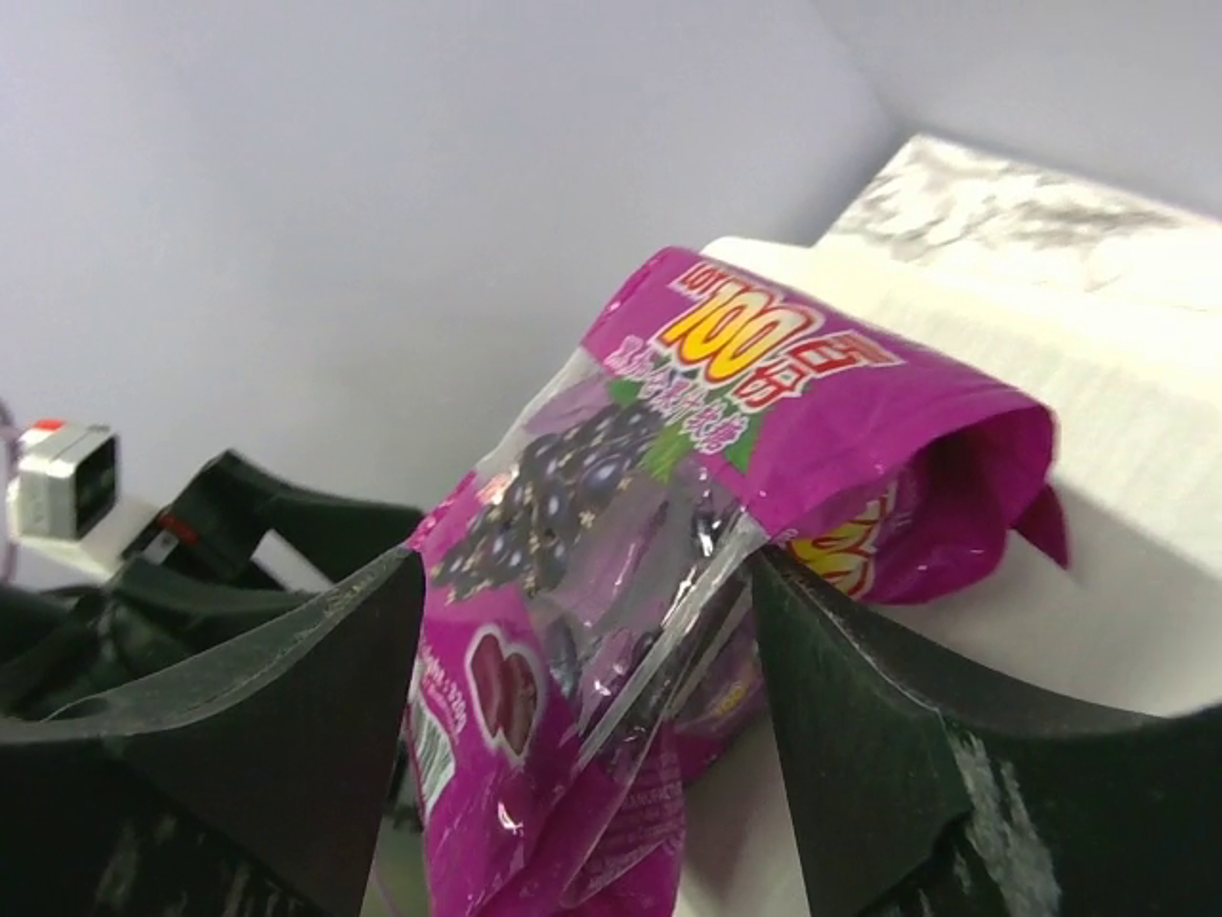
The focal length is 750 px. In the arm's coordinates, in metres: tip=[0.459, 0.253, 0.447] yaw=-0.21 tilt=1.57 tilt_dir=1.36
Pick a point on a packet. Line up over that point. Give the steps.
Packet: pixel (722, 419)
Where the gripper would land: (643, 593)
Gap right in the image: about 0.025 m
Gap up in the image: about 0.036 m
Image right, in the arm's axes = (cos(yaw), sin(yaw)) = (cos(-0.21), sin(-0.21)) = (0.978, -0.208)
Image up, in the arm's axes = (-sin(yaw), cos(yaw)) = (0.208, 0.978)
Move = gap right * image right + gap up * image up = 0.025 * (0.978, -0.208) + 0.036 * (0.208, 0.978) = (0.032, 0.030) m
New position = tip + move = (0.459, 0.253) + (0.032, 0.030) = (0.491, 0.283) m
Length of the move = sqrt(0.032^2 + 0.030^2) = 0.044 m
Lined up to begin with (within 0.02 m)? 0.044 >= 0.02, so no
